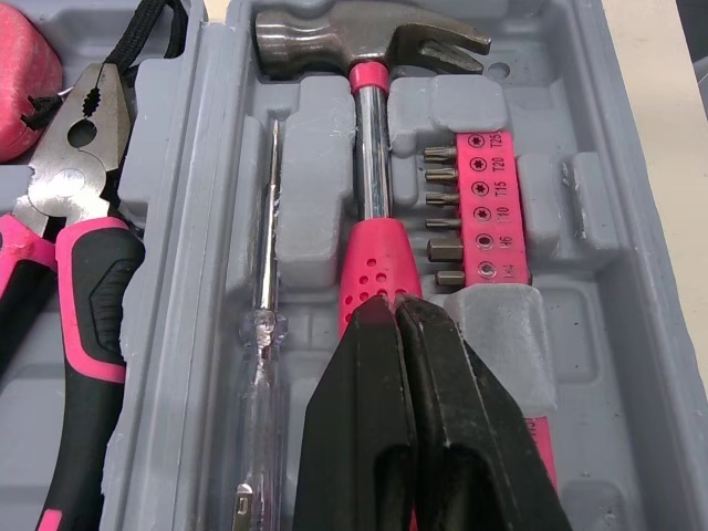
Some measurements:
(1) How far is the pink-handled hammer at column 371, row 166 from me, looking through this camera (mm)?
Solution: 124 mm.
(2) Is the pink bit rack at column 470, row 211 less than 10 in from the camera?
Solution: Yes.
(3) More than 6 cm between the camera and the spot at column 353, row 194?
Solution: Yes.
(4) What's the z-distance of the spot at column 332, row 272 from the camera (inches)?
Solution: 4.5 in.
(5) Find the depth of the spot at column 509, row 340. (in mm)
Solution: 103 mm.
